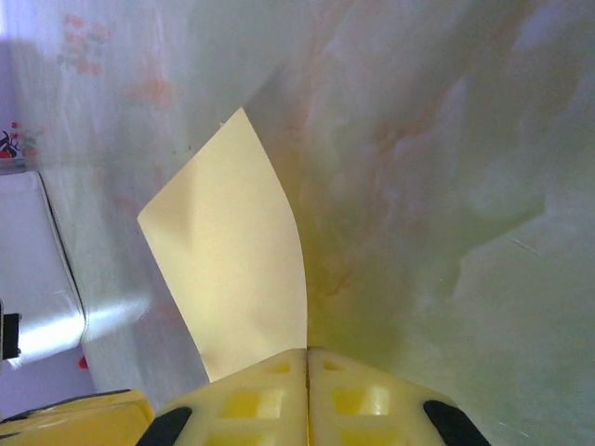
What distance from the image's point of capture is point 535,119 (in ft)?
0.20

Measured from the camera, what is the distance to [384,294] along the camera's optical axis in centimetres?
9.4

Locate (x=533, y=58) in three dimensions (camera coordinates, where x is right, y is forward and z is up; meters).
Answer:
(0.039, 0.060, 0.028)

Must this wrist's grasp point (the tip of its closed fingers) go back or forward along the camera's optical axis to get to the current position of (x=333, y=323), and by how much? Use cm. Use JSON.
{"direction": "forward", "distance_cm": 1.9}

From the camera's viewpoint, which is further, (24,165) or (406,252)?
(24,165)

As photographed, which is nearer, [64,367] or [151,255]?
[151,255]

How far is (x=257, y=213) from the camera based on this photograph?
0.12m

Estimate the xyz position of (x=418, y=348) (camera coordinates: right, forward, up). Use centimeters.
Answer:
(3.0, 9.0, -3.1)

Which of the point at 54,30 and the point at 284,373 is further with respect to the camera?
the point at 54,30

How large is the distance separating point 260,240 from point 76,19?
0.23 m

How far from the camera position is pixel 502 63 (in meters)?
0.06

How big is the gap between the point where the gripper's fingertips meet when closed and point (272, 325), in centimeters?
4.0

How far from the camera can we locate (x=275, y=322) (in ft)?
0.42

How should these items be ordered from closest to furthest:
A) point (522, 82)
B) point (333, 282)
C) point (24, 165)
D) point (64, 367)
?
1. point (522, 82)
2. point (333, 282)
3. point (64, 367)
4. point (24, 165)

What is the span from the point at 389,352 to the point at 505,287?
0.125 ft

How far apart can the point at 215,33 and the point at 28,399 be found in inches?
28.19

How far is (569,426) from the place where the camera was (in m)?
0.07

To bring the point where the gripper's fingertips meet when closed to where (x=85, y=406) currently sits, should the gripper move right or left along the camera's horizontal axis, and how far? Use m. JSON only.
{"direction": "left", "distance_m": 0.084}

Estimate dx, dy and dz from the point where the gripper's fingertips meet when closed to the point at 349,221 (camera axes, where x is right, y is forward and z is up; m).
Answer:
(0.011, 0.005, 0.037)

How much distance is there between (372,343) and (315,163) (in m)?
0.05

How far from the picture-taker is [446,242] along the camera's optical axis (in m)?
0.08

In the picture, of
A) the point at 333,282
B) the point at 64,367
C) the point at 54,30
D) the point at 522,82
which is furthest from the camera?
the point at 64,367

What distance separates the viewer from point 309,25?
0.09 m

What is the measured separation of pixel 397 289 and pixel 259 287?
0.06 meters

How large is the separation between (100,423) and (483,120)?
143 millimetres

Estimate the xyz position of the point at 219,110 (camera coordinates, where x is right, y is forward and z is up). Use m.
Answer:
(-0.030, 0.134, 0.042)

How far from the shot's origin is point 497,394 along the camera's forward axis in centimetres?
7.7
